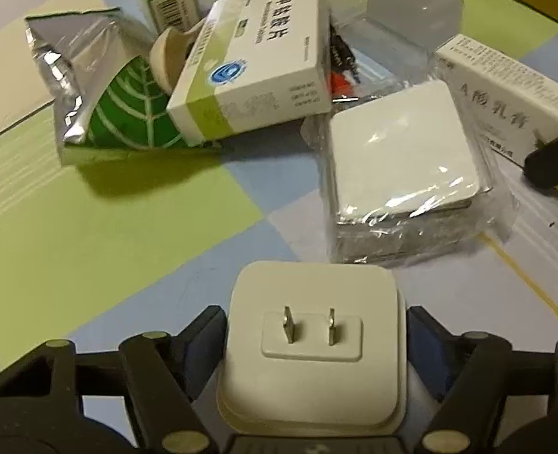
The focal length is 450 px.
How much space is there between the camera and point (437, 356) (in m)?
0.111

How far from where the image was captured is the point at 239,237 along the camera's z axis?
19.8cm

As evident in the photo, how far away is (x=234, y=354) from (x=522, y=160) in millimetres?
161

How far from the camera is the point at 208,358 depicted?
12.8cm

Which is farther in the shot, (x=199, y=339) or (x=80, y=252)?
(x=80, y=252)

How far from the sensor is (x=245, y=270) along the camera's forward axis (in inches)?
5.98

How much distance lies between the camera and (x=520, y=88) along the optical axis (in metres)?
0.172

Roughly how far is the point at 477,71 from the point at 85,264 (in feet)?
0.674

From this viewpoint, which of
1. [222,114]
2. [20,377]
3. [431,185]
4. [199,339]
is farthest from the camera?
[222,114]

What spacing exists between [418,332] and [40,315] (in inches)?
6.59

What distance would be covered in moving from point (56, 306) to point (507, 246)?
20.8cm

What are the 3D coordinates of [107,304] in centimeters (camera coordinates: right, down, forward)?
(-7.7, 3.5, 18.8)

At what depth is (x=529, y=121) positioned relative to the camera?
175 mm

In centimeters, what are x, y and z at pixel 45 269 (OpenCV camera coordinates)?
(-11.8, 2.2, 20.2)

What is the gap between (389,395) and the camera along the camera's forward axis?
0.122 metres

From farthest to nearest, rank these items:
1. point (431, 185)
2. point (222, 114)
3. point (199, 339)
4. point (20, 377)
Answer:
1. point (222, 114)
2. point (431, 185)
3. point (199, 339)
4. point (20, 377)

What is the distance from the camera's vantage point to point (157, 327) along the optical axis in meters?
0.180

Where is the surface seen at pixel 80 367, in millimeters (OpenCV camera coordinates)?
(-45, 32, 91)

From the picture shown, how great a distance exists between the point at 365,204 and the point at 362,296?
4.1 cm

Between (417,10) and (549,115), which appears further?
(417,10)

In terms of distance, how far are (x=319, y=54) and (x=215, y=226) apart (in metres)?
0.090

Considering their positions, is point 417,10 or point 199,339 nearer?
point 199,339

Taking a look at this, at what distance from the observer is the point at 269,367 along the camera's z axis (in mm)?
131
